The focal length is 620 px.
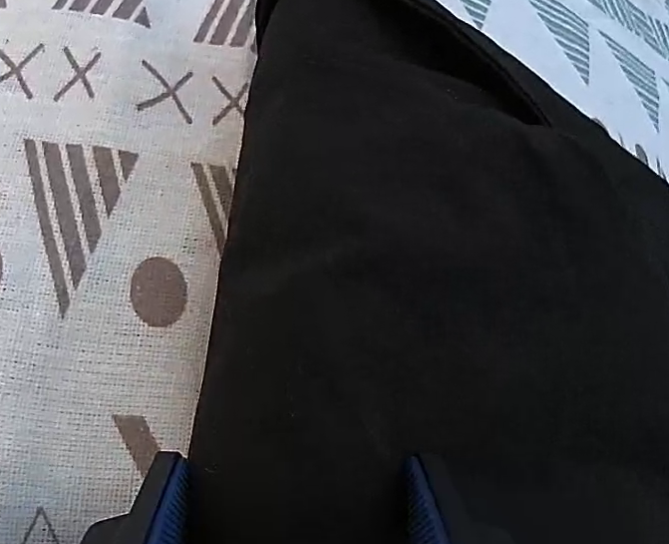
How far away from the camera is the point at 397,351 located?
0.14m

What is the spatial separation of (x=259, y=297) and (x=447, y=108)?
8.5 centimetres

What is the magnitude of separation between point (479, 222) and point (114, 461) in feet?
0.37

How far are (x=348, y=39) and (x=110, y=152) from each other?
0.08m

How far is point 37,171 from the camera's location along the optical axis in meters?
0.14

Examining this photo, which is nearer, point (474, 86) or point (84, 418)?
point (84, 418)

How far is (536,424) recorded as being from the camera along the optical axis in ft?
0.51

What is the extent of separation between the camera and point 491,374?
5.95 inches

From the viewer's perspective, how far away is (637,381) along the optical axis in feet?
0.58

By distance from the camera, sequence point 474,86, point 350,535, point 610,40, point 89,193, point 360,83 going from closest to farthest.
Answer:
point 350,535 < point 89,193 < point 360,83 < point 474,86 < point 610,40

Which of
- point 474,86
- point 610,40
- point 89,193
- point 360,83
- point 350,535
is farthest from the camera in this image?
point 610,40

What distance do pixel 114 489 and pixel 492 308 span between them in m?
0.10

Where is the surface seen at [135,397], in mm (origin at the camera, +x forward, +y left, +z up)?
(132, 45, -28)

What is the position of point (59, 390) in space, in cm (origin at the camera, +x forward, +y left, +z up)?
(12.3, 6.0, -2.6)

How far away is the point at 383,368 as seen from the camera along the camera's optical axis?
136 mm

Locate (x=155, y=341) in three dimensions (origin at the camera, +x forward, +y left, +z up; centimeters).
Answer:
(13.9, 4.2, -1.6)

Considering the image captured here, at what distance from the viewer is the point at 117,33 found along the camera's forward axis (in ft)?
0.53

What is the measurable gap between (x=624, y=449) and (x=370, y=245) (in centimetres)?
10.4

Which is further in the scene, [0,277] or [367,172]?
[367,172]

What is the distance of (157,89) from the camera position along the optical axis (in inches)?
6.41

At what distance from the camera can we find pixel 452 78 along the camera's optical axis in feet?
0.63

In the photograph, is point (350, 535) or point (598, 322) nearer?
point (350, 535)

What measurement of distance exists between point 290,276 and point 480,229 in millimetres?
58
